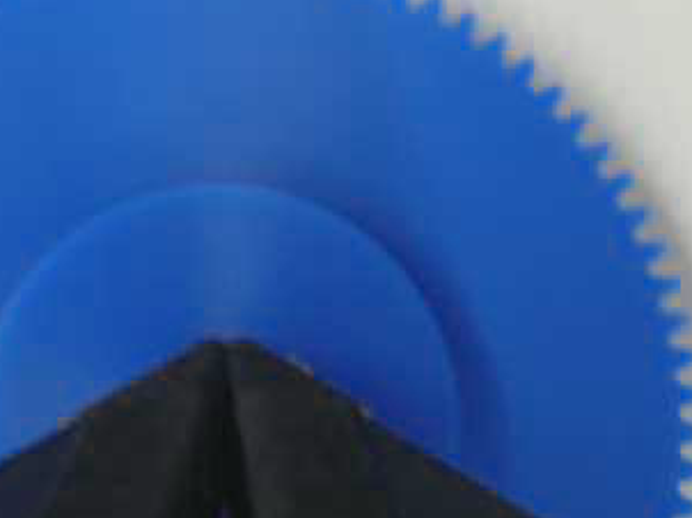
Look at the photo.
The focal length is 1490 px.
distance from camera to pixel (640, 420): 18.1 centimeters
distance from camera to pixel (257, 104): 17.9 centimeters
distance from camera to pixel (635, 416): 18.1 centimeters
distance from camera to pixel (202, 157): 17.8 centimeters
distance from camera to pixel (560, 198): 18.2 centimeters
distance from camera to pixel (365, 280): 17.8 centimeters
